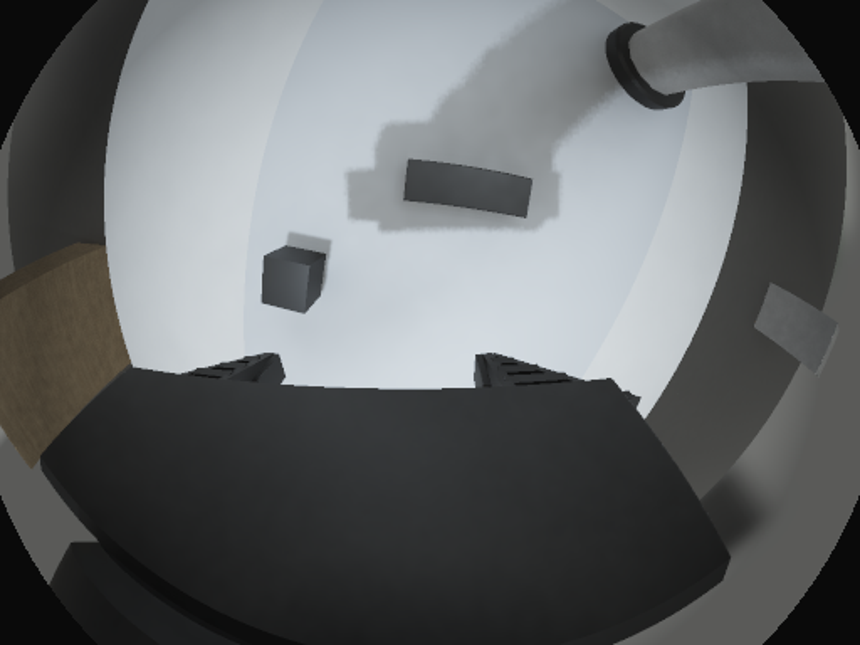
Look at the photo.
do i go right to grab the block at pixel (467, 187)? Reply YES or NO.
YES.

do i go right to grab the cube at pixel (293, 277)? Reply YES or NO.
NO.

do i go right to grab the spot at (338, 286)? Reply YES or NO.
NO.

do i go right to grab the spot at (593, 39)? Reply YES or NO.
YES.

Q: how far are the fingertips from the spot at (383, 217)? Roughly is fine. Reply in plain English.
Straight-line range from the fingertips to the spot at (383, 217): 6 in.

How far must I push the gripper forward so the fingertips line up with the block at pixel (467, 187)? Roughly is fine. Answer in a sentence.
The forward offset of the block at pixel (467, 187) from the gripper's fingertips along the tool axis is 5 in.

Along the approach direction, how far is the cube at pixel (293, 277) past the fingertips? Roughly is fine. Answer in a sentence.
For the fingertips to be even with the cube at pixel (293, 277), the arm must advance 4 in.

